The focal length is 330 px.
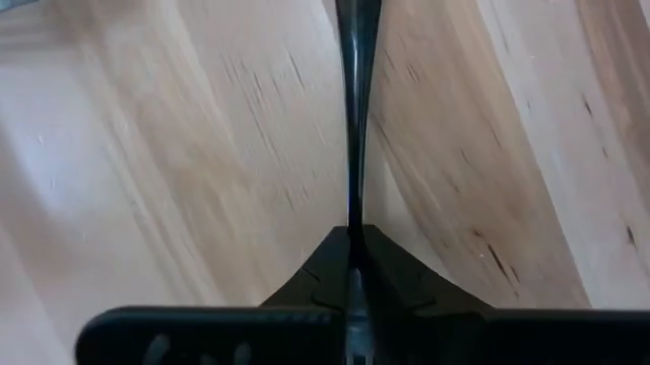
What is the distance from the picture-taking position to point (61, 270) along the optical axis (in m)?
0.115

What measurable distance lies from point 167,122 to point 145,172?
0.061 ft

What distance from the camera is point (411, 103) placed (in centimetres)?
10.1

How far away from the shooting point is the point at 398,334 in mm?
65

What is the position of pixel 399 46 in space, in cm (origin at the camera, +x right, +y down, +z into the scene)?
(2.2, -4.2, 9.9)

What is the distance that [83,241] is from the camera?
113mm

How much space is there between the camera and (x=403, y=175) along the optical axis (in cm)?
10.4

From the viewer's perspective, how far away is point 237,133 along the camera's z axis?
105 millimetres

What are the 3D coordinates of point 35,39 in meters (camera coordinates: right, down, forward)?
(-0.094, -0.047, 0.105)

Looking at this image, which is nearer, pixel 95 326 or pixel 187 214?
pixel 95 326

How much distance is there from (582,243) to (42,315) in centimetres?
18.7

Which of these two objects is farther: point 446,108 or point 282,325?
point 446,108

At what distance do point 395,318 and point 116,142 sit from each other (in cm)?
10.2

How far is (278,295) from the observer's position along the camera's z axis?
62 millimetres

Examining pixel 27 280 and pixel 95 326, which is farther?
pixel 27 280

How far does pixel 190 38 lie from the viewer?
10.2cm

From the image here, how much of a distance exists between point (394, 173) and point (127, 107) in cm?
8.9

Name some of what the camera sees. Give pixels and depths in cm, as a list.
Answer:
- dark fork (354, 112): 9.8 cm
